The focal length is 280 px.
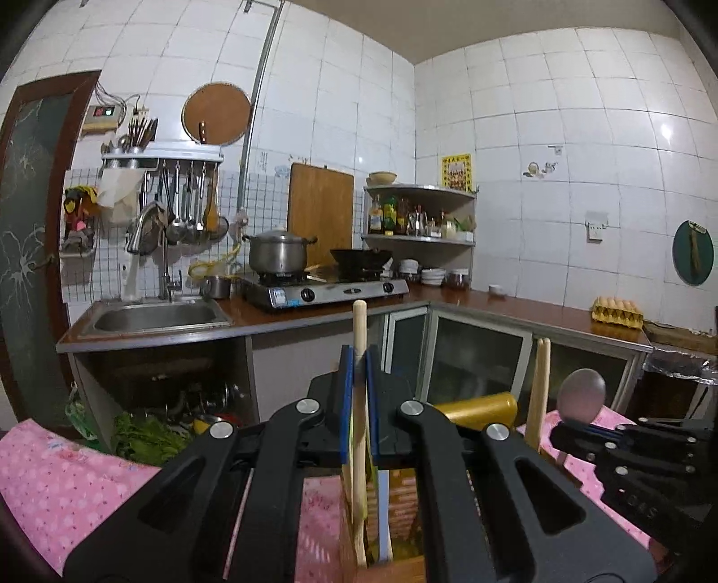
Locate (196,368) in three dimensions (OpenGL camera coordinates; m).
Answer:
(-0.517, -0.264, -0.748)

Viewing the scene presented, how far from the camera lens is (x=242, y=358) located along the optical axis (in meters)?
0.812

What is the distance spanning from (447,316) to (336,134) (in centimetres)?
124.6

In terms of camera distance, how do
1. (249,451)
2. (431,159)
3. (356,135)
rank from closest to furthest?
(249,451)
(356,135)
(431,159)

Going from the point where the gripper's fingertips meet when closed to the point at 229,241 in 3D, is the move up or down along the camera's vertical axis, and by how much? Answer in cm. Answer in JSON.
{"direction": "up", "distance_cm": 25.0}

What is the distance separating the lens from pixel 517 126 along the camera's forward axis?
4.516 feet

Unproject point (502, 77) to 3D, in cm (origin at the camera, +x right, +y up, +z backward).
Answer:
(102.3, 148.9, -135.4)

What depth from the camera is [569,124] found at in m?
1.100

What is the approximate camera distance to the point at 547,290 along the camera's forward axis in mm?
1370

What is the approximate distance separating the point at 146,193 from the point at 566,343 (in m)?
1.830

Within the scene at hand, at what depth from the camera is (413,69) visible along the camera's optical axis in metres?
1.903

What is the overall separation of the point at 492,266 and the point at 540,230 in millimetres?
402

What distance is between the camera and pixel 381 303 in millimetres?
1168

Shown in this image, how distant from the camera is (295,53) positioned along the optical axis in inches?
48.14

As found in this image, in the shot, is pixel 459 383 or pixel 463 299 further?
pixel 463 299

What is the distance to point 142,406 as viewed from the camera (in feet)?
2.726

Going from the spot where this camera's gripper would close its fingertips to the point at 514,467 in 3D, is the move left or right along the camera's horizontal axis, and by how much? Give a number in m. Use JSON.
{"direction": "right", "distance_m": 0.039}

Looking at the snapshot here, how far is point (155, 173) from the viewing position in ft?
2.929

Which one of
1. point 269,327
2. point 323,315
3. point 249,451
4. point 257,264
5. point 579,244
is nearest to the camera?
point 249,451

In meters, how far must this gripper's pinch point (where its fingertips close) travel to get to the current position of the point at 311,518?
0.212

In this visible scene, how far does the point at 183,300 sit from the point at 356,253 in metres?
0.796

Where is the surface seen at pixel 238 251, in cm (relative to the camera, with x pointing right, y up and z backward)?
(-57.7, 16.5, -124.3)

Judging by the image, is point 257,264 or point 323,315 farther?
point 257,264

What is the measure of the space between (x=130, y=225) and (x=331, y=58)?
5.192 feet

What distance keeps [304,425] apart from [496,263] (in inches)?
70.65

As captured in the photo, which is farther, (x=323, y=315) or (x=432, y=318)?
(x=432, y=318)

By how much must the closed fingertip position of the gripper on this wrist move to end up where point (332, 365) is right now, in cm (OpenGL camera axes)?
(-10.7, -28.5, -95.6)
